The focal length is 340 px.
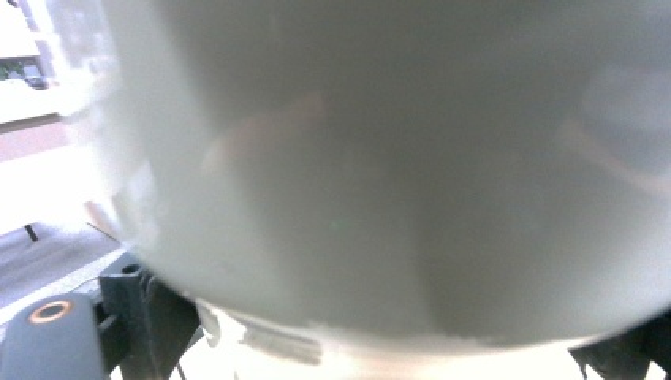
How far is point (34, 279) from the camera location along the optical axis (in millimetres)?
1511

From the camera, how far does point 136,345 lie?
7.2 cm

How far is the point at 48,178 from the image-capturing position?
1.274 meters

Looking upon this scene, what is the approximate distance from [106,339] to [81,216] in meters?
2.330

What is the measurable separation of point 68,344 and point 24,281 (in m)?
2.002

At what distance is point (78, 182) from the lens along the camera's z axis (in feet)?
4.461

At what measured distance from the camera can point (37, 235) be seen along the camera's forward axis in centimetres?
182.4

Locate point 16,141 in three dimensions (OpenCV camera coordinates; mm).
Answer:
(-1098, -167, 1173)

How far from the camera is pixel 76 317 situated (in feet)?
0.214

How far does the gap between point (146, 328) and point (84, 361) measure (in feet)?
0.054

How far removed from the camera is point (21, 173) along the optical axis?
1.204m

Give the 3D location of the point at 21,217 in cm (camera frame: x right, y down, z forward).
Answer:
(-114.2, 9.9, 123.9)

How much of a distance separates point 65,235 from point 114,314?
223.2 cm

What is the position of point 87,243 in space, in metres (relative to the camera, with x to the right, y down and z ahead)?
(-1.258, 0.268, 1.730)

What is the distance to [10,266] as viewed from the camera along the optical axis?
5.262ft

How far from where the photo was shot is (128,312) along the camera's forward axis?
0.071 metres

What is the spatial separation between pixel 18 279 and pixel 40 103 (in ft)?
2.841

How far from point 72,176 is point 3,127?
0.857 feet
